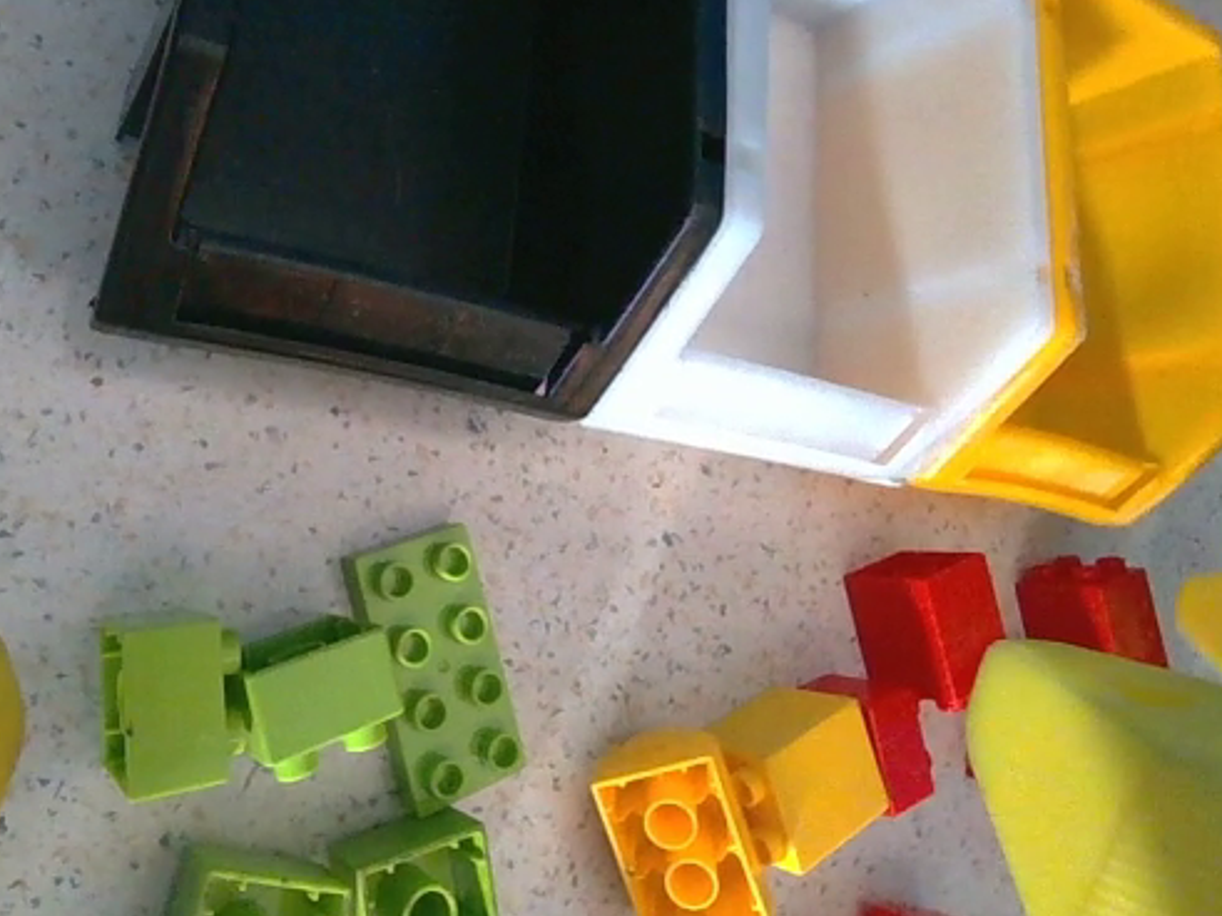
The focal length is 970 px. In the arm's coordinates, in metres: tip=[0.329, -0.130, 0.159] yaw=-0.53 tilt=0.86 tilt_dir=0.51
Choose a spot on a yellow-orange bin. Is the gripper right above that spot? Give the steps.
Yellow-orange bin: pixel (1151, 232)
Going straight down, the gripper lands at: (195, 625)
Gap right in the picture ~ 0.335 m
Gap up in the picture ~ 0.135 m
Picture right, in the arm's axes = (cos(yaw), sin(yaw)) = (cos(-0.53), sin(-0.53)) = (0.863, -0.506)
Picture up, in the arm's axes = (-sin(yaw), cos(yaw)) = (0.506, 0.863)
Move = gap right * picture right + gap up * picture up = 0.335 * (0.863, -0.506) + 0.135 * (0.506, 0.863) = (0.357, -0.053) m
Goal = tip + move = (0.329, -0.130) + (0.357, -0.053) = (0.686, -0.183) m
Distance to move = sqrt(0.357**2 + (-0.053)**2) = 0.361 m
Lined up (within 0.02 m)? 0.361 >= 0.02, so no
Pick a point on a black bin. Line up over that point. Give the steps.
Black bin: pixel (377, 38)
Going straight down, the gripper lands at: (195, 625)
Gap right in the picture ~ 0.044 m
Gap up in the picture ~ 0.153 m
Picture right, in the arm's axes = (cos(yaw), sin(yaw)) = (cos(-0.53), sin(-0.53)) = (0.863, -0.506)
Picture up, in the arm's axes = (-sin(yaw), cos(yaw)) = (0.506, 0.863)
Move = gap right * picture right + gap up * picture up = 0.044 * (0.863, -0.506) + 0.153 * (0.506, 0.863) = (0.115, 0.110) m
Goal = tip + move = (0.329, -0.130) + (0.115, 0.110) = (0.444, -0.020) m
Distance to move = sqrt(0.115**2 + 0.110**2) = 0.159 m
Lined up to begin with (within 0.02 m)? 0.159 >= 0.02, so no
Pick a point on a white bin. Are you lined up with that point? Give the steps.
White bin: pixel (902, 158)
Going straight down, the gripper lands at: (195, 625)
Gap right in the picture ~ 0.215 m
Gap up in the picture ~ 0.143 m
Picture right, in the arm's axes = (cos(yaw), sin(yaw)) = (cos(-0.53), sin(-0.53)) = (0.863, -0.506)
Picture up, in the arm's axes = (-sin(yaw), cos(yaw)) = (0.506, 0.863)
Move = gap right * picture right + gap up * picture up = 0.215 * (0.863, -0.506) + 0.143 * (0.506, 0.863) = (0.258, 0.015) m
Goal = tip + move = (0.329, -0.130) + (0.258, 0.015) = (0.587, -0.115) m
Distance to move = sqrt(0.258**2 + 0.015**2) = 0.258 m
Lined up (within 0.02 m)? 0.258 >= 0.02, so no
